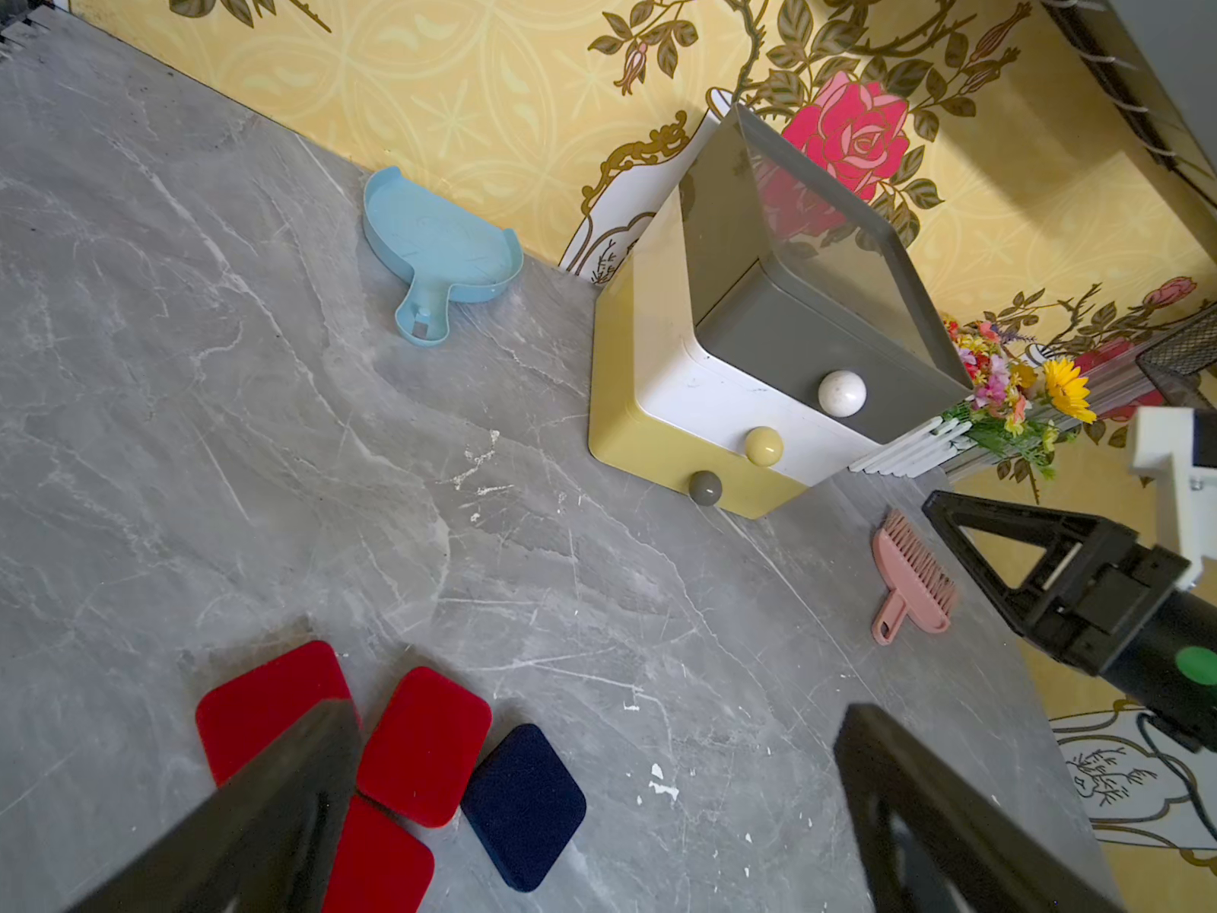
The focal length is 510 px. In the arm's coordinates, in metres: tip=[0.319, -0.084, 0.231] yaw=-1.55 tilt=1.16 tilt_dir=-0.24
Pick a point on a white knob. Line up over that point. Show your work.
White knob: at (840, 391)
Going straight down, the gripper lands at: (369, 791)
Error right in the picture ≈ 0.217 m
Error up in the picture ≈ 0.205 m
Picture right, in the arm's axes = (cos(yaw), sin(yaw)) = (cos(-1.55), sin(-1.55)) = (0.021, -1.000)
Picture up, in the arm's axes = (-sin(yaw), cos(yaw)) = (1.000, 0.021)
Move = error right × picture right + error up × picture up = 0.217 × (0.021, -1.000) + 0.205 × (1.000, 0.021) = (0.210, -0.213) m
Goal = tip + move = (0.319, -0.084) + (0.210, -0.213) = (0.529, -0.297) m
Distance to move = √(0.210² + (-0.213)²) = 0.299 m
Lined up before the move (within 0.02 m)? 0.299 ≥ 0.02, so no
